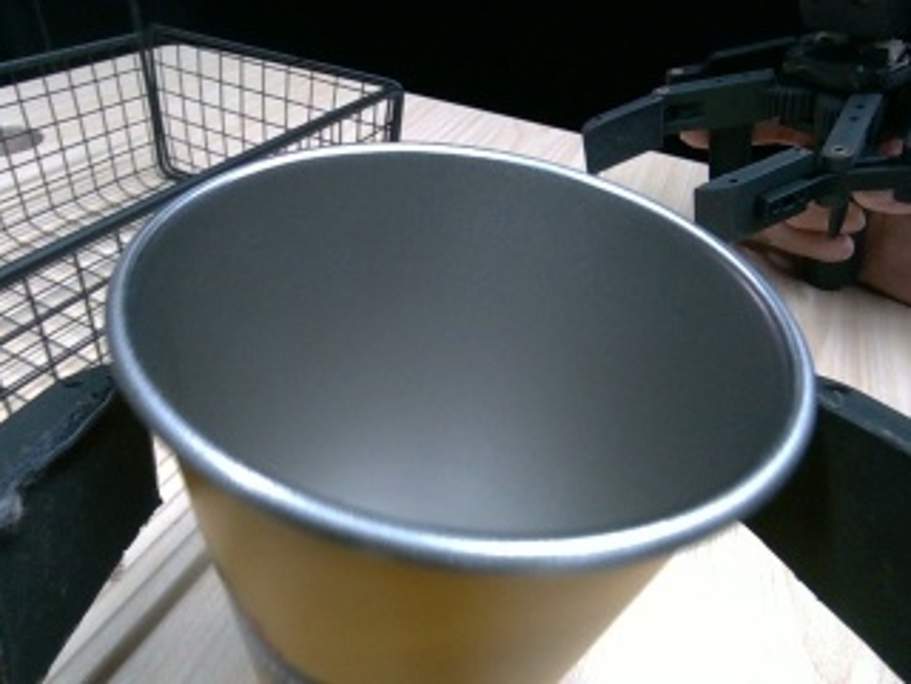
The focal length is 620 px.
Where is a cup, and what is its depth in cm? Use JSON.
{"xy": [465, 428], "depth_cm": 13.4}
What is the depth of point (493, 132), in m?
0.441
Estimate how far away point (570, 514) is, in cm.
10.5
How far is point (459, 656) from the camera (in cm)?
6.5
